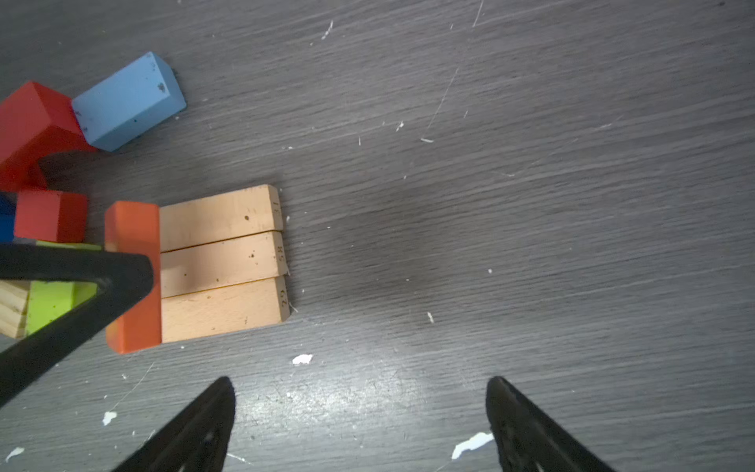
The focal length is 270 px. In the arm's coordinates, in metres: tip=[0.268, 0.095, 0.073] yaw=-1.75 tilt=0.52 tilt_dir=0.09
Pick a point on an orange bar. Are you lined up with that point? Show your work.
Orange bar: pixel (135, 230)
Spot straight below the gripper: (378, 330)
Error right in the picture: about -0.105 m
Error up in the picture: about 0.054 m
Picture right, in the arm's axes = (cos(yaw), sin(yaw)) = (cos(-1.75), sin(-1.75)) = (-0.178, -0.984)
Picture up, in the arm's axes = (-sin(yaw), cos(yaw)) = (0.984, -0.178)
Move = error right * picture right + error up * picture up = -0.105 * (-0.178, -0.984) + 0.054 * (0.984, -0.178) = (0.072, 0.094) m
New position = tip + move = (0.268, 0.095) + (0.072, 0.094) = (0.340, 0.189) m
Distance to move = sqrt(0.072^2 + 0.094^2) = 0.118 m
Lined up (within 0.02 m)? 0.118 >= 0.02, so no
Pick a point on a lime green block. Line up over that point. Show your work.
Lime green block: pixel (56, 298)
Spot straight below the gripper: (378, 330)
Error right in the picture: about -0.196 m
Error up in the picture: about 0.017 m
Picture right, in the arm's axes = (cos(yaw), sin(yaw)) = (cos(-1.75), sin(-1.75)) = (-0.178, -0.984)
Picture up, in the arm's axes = (-sin(yaw), cos(yaw)) = (0.984, -0.178)
Move = error right * picture right + error up * picture up = -0.196 * (-0.178, -0.984) + 0.017 * (0.984, -0.178) = (0.052, 0.190) m
New position = tip + move = (0.268, 0.095) + (0.052, 0.190) = (0.320, 0.285) m
Distance to move = sqrt(0.052^2 + 0.190^2) = 0.197 m
Lined up to begin with (within 0.02 m)? 0.197 >= 0.02, so no
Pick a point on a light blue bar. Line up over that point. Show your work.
Light blue bar: pixel (126, 101)
Spot straight below the gripper: (378, 330)
Error right in the picture: about -0.151 m
Error up in the picture: about 0.129 m
Picture right, in the arm's axes = (cos(yaw), sin(yaw)) = (cos(-1.75), sin(-1.75)) = (-0.178, -0.984)
Picture up, in the arm's axes = (-sin(yaw), cos(yaw)) = (0.984, -0.178)
Move = error right * picture right + error up * picture up = -0.151 * (-0.178, -0.984) + 0.129 * (0.984, -0.178) = (0.154, 0.126) m
New position = tip + move = (0.268, 0.095) + (0.154, 0.126) = (0.422, 0.221) m
Distance to move = sqrt(0.154^2 + 0.126^2) = 0.199 m
Lined up to begin with (within 0.02 m)? 0.199 >= 0.02, so no
